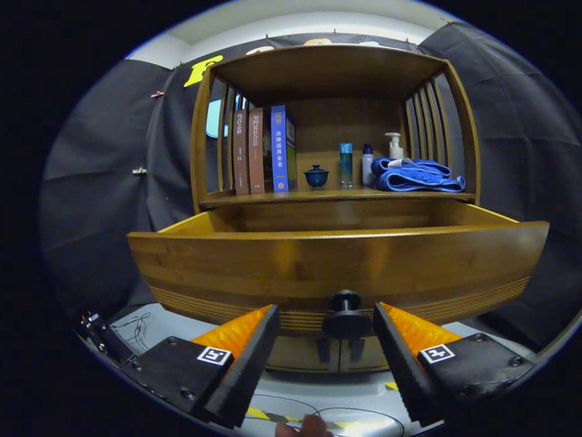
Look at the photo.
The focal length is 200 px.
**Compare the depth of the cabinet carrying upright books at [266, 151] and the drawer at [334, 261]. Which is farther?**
cabinet carrying upright books

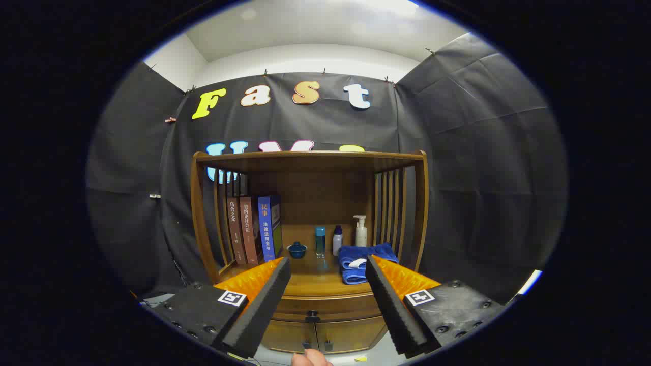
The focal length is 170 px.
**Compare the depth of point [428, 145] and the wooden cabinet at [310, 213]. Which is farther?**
point [428, 145]

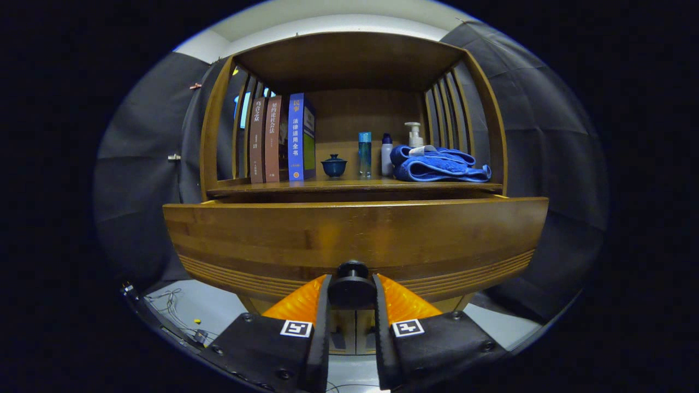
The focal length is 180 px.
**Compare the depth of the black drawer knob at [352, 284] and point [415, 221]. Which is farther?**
point [415, 221]

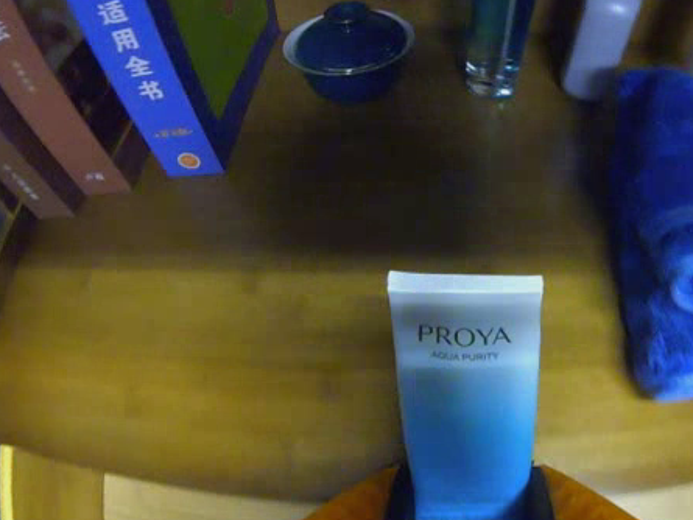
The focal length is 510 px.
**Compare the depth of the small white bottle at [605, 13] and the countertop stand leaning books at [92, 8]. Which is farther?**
small white bottle

